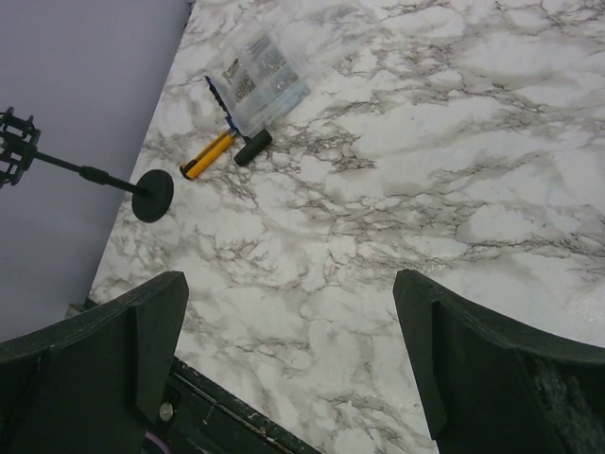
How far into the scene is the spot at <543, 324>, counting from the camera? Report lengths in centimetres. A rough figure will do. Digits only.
38
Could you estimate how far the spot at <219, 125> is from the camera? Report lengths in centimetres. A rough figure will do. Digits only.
70
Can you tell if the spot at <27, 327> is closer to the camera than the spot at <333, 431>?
nope
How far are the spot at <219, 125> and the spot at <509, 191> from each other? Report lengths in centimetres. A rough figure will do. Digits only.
50
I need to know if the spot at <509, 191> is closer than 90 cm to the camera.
yep
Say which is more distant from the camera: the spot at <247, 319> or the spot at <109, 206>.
spot at <109, 206>
